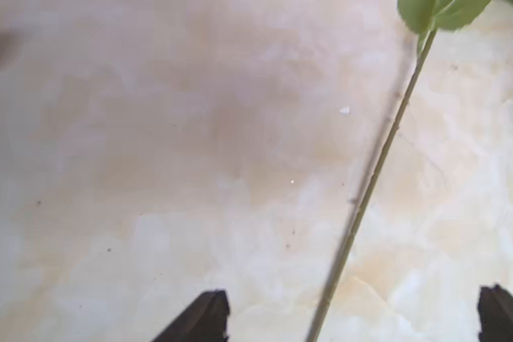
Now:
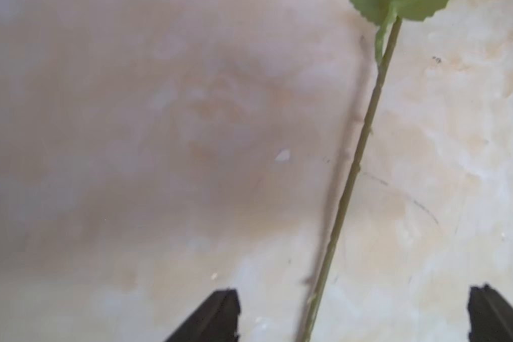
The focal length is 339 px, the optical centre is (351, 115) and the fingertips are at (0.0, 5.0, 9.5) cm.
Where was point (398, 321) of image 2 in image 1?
[413, 246]
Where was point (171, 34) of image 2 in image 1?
[279, 12]
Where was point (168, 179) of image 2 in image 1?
[269, 109]
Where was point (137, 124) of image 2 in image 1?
[252, 68]
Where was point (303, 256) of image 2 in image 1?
[352, 183]
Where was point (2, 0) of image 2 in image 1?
out of view
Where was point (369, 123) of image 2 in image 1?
[407, 99]
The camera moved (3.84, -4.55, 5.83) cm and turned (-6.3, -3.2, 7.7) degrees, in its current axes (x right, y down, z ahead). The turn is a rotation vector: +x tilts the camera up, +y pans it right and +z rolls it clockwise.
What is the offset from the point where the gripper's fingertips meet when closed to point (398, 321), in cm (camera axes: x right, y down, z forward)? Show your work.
Same point in image 1: (413, 246)
Lens distortion: small
With the camera's turn undone = (413, 246) rotated by (6.3, 3.2, -7.7) degrees = (445, 196)
Shift in y = 196 - 321 = -125 px
Pixels from centre = 196 - 115 = 81 px
Depth = (focal length × move down - pixels from centre × move ahead) / shift = (339 × (-4.55) - 81 × 5.83) / (-125) = (-1542.45 - 472.23) / (-125) = -2014.68 / (-125) = 16.1 cm
Right of the camera ≈ 2.2 cm
Down from the camera ≈ 9.2 cm
From the fingertips = (right, down, depth) - fingertips = (2.2, 9.2, 16.1) - (0.0, 5.0, 9.5) = (2.2, 4.2, 6.6) cm
Is that point where the fingertips would close? no
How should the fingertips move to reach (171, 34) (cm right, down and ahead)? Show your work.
Same point in image 1: (279, 12)
Lens distortion: small
With the camera's turn undone = (279, 12) rotated by (6.3, 3.2, -7.7) degrees = (280, -19)
Shift in x = 280 - 171 = 109 px
Pixels from centre = 280 - 351 = -71 px
Depth = (focal length × move right - pixels from centre × move ahead) / shift = (339 × 3.84 - (-71) × 5.83) / 109 = (1301.76 - (-413.93)) / 109 = 1715.69 / 109 = 15.7 cm
Right of the camera ≈ -8.4 cm
Down from the camera ≈ -3.5 cm
From the fingertips = (right, down, depth) - fingertips = (-8.4, -3.5, 15.7) - (0.0, 5.0, 9.5) = (-8.4, -8.5, 6.2) cm
Is that point where the fingertips would close? no
